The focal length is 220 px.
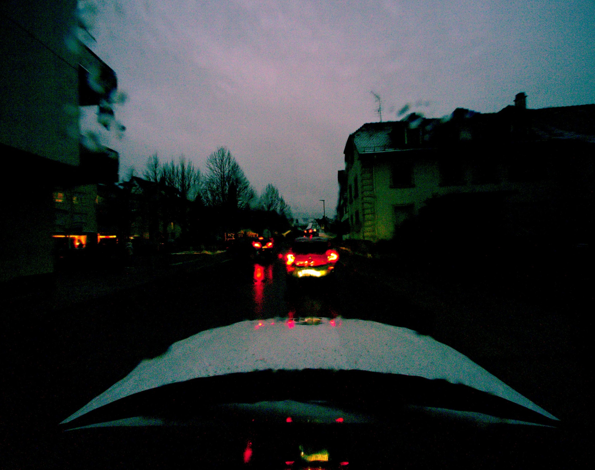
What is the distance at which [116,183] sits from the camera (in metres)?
8.32

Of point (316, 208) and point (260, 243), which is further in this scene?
point (260, 243)

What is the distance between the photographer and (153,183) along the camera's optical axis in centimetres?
1050

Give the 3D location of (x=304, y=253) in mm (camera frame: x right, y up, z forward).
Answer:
(70, -560, 6513)

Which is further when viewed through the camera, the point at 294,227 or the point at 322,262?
the point at 294,227

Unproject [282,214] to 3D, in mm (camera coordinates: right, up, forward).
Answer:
(-4162, 4087, 46896)

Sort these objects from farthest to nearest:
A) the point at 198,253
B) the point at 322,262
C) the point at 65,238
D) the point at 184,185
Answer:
the point at 198,253 > the point at 184,185 > the point at 65,238 > the point at 322,262

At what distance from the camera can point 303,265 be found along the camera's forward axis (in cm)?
641

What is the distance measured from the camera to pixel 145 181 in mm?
10519

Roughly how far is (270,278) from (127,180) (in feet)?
26.8

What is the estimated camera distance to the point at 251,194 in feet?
87.0

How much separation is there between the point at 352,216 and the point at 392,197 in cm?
597

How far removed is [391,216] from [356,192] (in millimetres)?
4248

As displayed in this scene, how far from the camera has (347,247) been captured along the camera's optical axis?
17.8 m

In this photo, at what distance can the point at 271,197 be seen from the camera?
46.2 metres

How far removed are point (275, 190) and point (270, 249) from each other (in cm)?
3342

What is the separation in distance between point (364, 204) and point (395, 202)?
1.98 meters

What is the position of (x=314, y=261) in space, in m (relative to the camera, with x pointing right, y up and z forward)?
(0.36, -0.81, 6.44)

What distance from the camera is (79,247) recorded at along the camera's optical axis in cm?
1215

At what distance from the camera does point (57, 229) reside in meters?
6.95

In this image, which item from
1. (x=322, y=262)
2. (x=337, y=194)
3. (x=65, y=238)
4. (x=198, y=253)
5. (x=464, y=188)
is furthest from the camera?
(x=337, y=194)

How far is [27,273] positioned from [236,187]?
71.2 feet

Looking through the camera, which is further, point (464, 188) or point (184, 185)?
point (464, 188)
